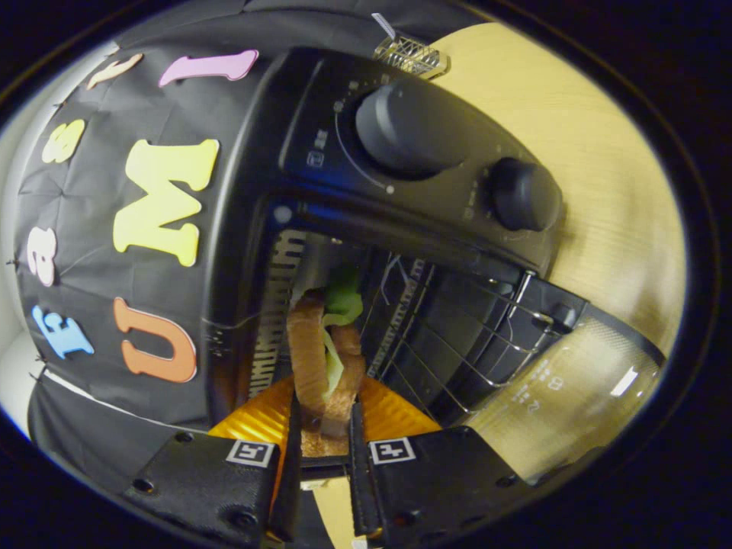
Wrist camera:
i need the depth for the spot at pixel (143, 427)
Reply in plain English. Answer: In camera coordinates, the spot at pixel (143, 427) has a depth of 19.6 inches.
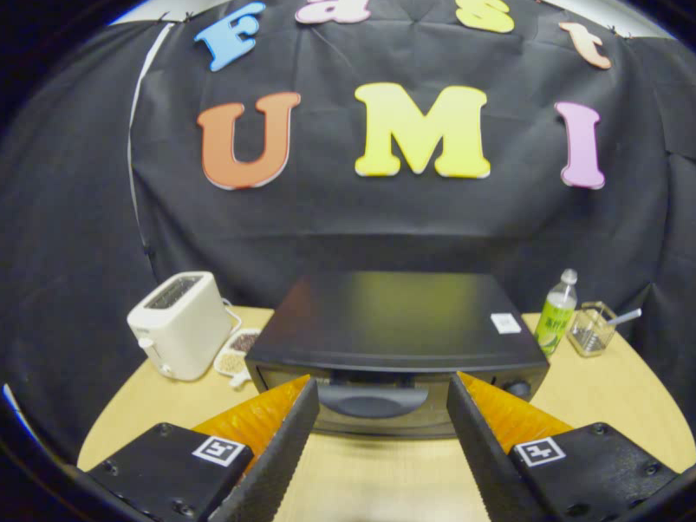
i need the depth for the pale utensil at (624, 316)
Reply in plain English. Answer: In camera coordinates, the pale utensil at (624, 316) has a depth of 13.1 inches.
